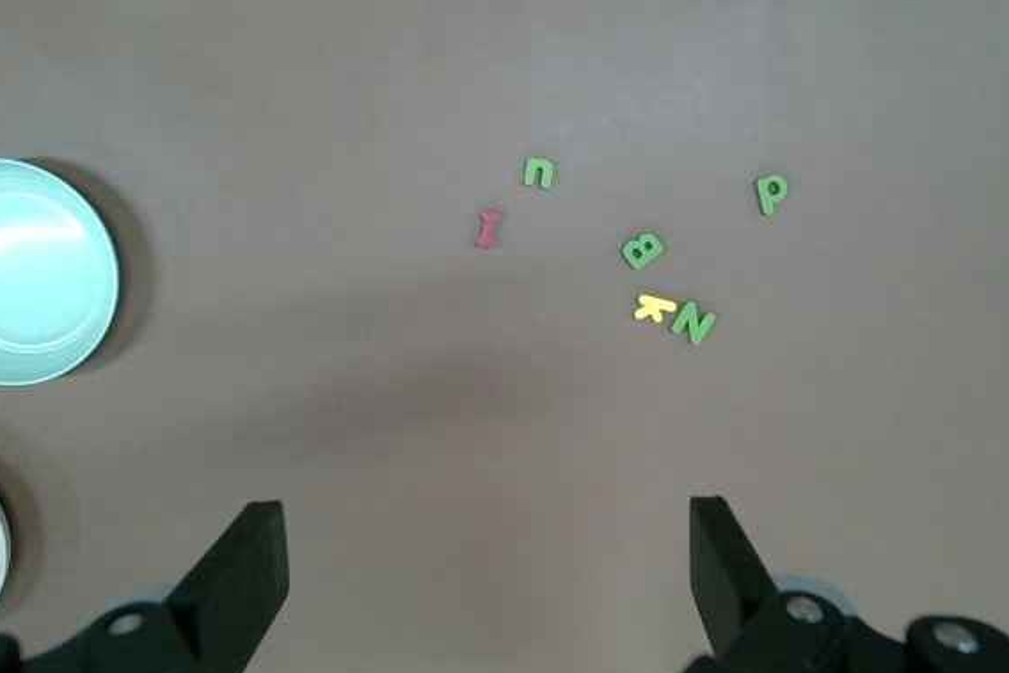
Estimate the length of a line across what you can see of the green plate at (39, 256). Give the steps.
True span: about 18.4 cm
Edge pixels: (40, 169), (40, 380)
Span in the image = 380 - 169 = 211 px
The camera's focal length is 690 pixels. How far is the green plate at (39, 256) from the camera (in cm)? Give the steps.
Depth = focal length * true span / span in the image = 690 * 18.4 / 211 = 60.2 cm
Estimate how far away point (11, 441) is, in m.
0.63
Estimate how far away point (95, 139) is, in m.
0.60
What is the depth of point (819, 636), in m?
0.10
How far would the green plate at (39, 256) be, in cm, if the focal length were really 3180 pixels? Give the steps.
Depth = focal length * true span / span in the image = 3180 * 18.4 / 211 = 277.3 cm
